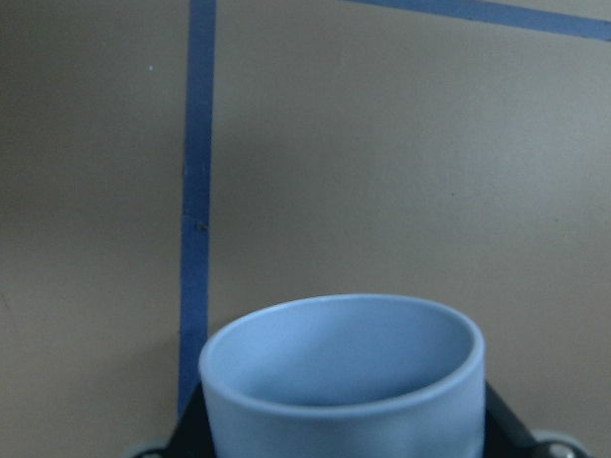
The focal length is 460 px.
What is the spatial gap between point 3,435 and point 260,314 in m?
0.095

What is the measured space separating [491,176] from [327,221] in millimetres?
77

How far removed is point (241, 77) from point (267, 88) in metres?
0.011

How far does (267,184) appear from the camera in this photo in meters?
0.177

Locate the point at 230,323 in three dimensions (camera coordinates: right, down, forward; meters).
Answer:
(-0.028, 0.035, 0.171)

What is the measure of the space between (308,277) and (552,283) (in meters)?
0.112

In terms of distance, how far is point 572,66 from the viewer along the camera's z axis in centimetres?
20.9

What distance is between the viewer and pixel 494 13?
0.657 ft

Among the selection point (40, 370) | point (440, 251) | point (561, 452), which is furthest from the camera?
point (440, 251)

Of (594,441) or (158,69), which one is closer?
(158,69)

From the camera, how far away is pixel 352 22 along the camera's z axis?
187 millimetres

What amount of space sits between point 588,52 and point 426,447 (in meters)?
0.195

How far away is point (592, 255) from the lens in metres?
0.209

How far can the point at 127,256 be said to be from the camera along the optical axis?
165mm

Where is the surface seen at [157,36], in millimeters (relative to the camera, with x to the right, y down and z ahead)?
(-56, -72, 171)

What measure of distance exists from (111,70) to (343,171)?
0.095 metres

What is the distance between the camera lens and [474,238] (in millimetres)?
196

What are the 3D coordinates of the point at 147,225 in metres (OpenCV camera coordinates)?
(-0.058, -0.001, 0.167)

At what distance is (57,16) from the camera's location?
0.164 meters

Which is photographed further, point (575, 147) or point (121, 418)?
point (575, 147)

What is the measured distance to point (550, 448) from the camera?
4.15 inches

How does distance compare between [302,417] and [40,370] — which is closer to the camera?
[302,417]

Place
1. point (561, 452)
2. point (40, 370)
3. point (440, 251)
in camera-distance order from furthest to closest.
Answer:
point (440, 251)
point (40, 370)
point (561, 452)
